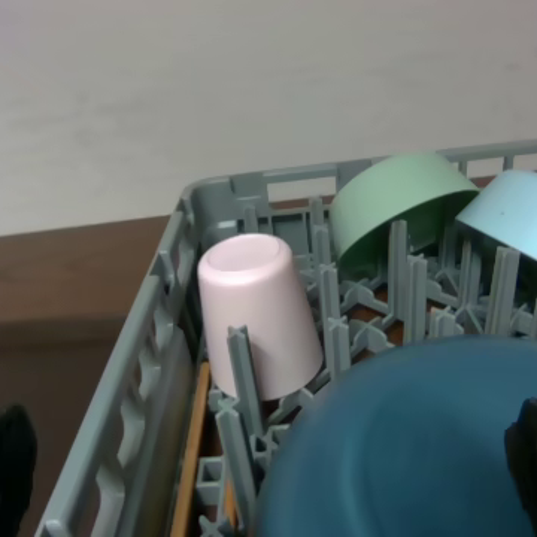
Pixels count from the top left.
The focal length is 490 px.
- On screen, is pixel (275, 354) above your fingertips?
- Yes.
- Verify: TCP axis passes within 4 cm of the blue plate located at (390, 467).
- no
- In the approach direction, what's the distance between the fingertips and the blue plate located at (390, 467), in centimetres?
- Approximately 4.2 cm.
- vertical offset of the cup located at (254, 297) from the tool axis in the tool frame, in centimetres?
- 5.6 cm down.
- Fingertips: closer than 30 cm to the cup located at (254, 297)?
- yes
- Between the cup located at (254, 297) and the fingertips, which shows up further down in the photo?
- The fingertips.
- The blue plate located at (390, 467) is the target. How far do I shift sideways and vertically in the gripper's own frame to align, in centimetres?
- 4.0 cm to the right and 5.2 cm down.
